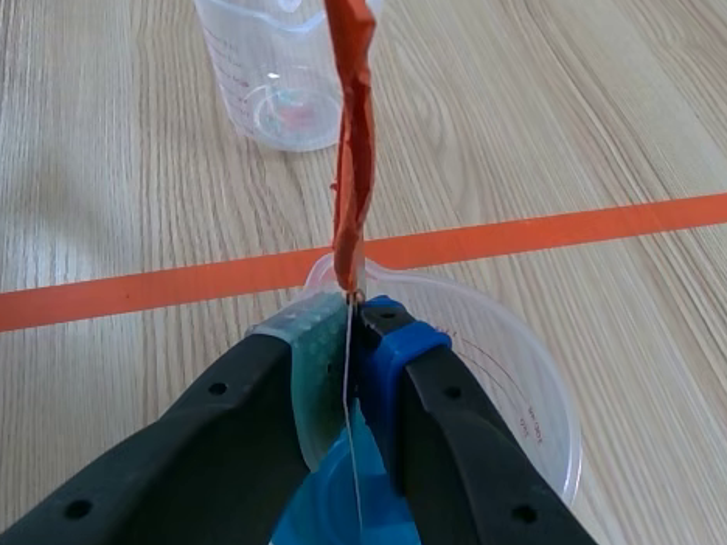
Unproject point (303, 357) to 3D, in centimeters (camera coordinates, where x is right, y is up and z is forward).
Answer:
(-1.0, -1.5, 10.7)

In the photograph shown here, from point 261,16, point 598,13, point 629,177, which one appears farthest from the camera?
point 598,13

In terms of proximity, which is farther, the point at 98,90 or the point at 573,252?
the point at 98,90

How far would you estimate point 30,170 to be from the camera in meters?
0.319

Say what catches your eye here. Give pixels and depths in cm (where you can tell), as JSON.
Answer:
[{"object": "thin plate", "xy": [348, 171]}, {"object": "blue liquid", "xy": [358, 534], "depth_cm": 20.9}, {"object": "strip", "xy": [351, 124]}]

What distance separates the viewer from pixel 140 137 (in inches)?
13.16

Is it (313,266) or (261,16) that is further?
(313,266)

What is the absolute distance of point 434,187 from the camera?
320mm

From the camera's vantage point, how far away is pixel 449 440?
77 mm

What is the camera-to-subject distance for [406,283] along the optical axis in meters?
0.284

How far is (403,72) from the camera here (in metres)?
0.372

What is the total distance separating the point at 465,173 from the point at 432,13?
0.145 m

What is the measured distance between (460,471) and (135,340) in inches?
8.73

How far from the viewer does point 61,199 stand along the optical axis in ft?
1.012

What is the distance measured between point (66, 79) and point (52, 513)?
0.347m

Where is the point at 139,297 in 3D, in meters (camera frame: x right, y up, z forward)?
(-0.099, -0.011, 0.277)

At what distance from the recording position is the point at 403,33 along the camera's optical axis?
39.5 cm

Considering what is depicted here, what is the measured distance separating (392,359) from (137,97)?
30.4 cm
